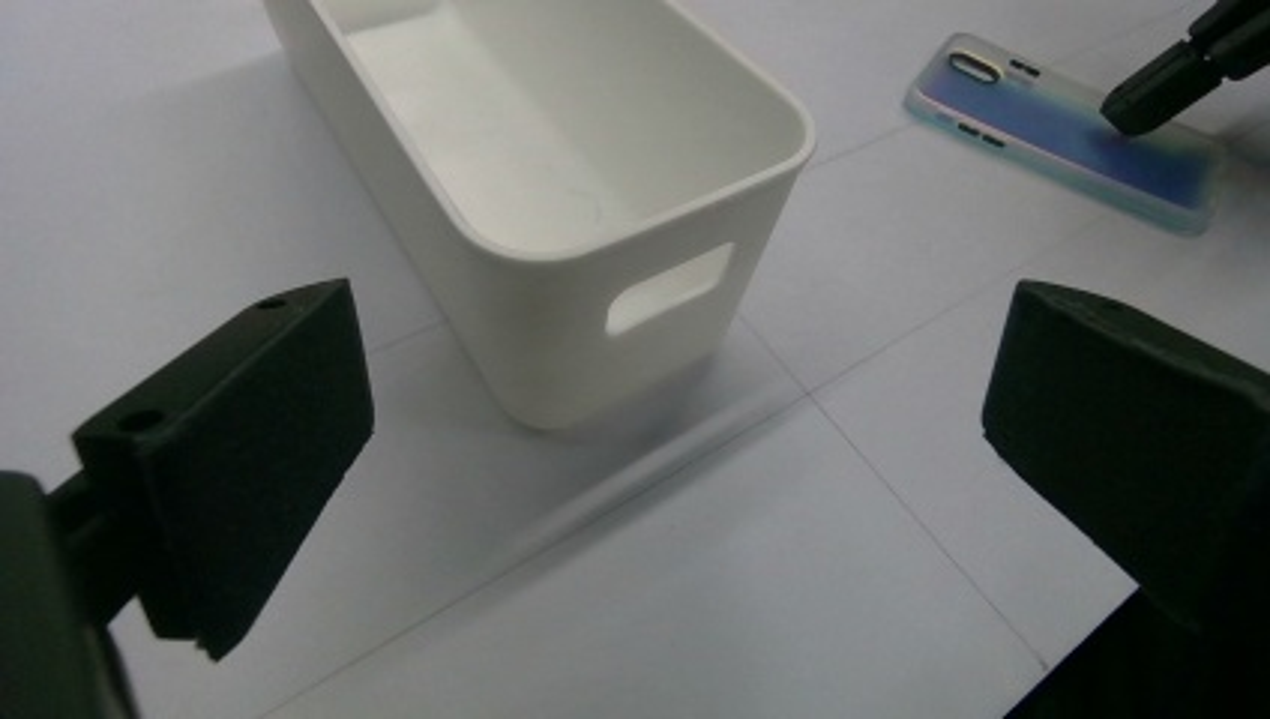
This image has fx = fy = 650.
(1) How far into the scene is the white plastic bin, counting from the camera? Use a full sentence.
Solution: As far as I can tell, the white plastic bin is 27.8 centimeters from the camera.
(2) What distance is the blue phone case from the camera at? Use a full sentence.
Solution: The distance from the camera to the blue phone case comes out to 34.5 centimeters.
